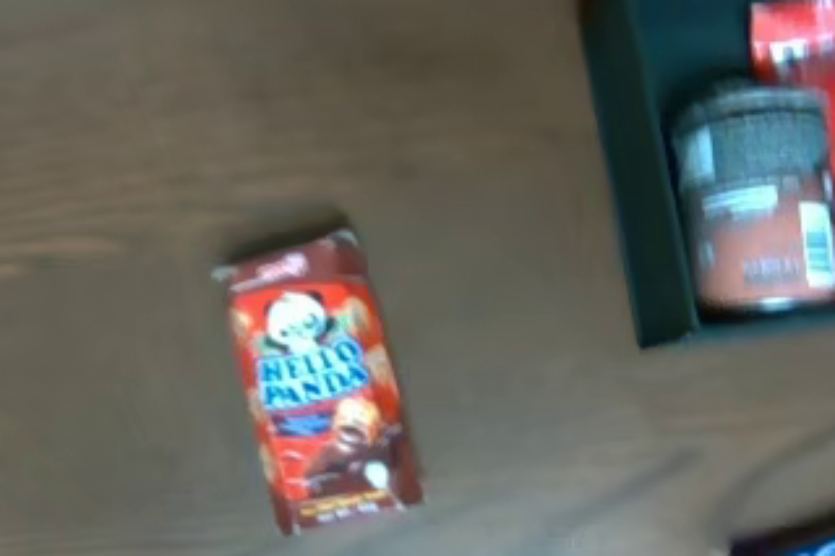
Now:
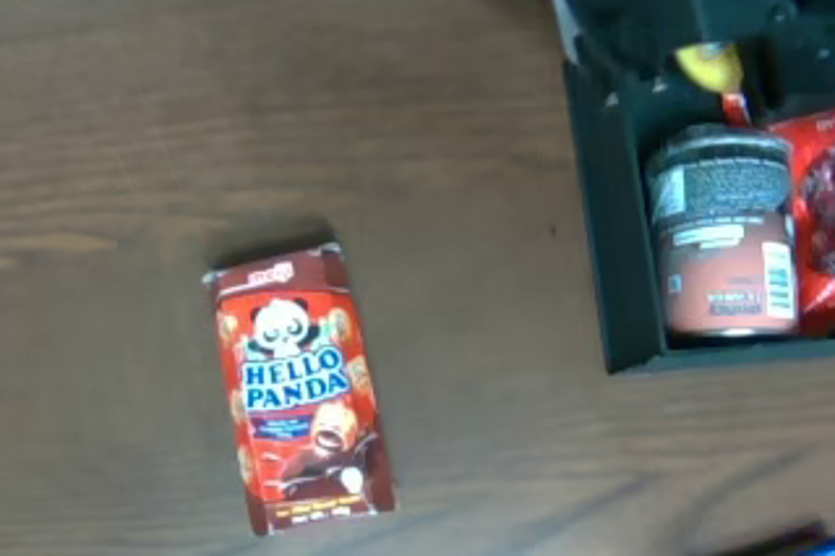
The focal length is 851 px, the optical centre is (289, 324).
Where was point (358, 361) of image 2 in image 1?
[378, 352]
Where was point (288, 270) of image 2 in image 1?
[300, 261]
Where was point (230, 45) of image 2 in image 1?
[231, 31]
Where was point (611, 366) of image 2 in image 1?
[643, 343]
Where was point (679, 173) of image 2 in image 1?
[706, 134]
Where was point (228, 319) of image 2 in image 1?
[241, 316]
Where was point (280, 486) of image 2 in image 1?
[303, 484]
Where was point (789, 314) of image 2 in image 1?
[830, 278]
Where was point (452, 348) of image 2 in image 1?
[476, 332]
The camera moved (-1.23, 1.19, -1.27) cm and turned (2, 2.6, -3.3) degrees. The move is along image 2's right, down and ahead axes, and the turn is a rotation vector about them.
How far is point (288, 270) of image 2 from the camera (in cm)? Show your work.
In image 1: (300, 261)
Lens distortion: small
Corrected for the turn = (300, 261) rotated by (-2, -2.6, 3.3) degrees = (264, 290)
Disparity in x = 264 − 288 = -24 px
Pixels from centre = 264 − 289 = -25 px
Depth = (focal length × move right − pixels from centre × move ahead) ÷ disparity = (851 × (-1.23) − (-25) × (-1.27)) ÷ (-24) = (-1046.73 − 31.75) ÷ (-24) = -1078.48 ÷ (-24) = 44.9 cm
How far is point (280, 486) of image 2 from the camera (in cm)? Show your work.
In image 1: (303, 484)
Lens distortion: small
Corrected for the turn = (303, 484) rotated by (-2, -2.6, 3.3) degrees = (254, 514)
Disparity in y = 514 − 486 = 28 px
Pixels from centre = 514 − 324 = 190 px
Depth = (focal length × move down − pixels from centre × move ahead) ÷ disparity = (851 × 1.19 − 190 × (-1.27)) ÷ 28 = (1012.69 − (-241.3)) ÷ 28 = 1253.99 ÷ 28 = 44.8 cm
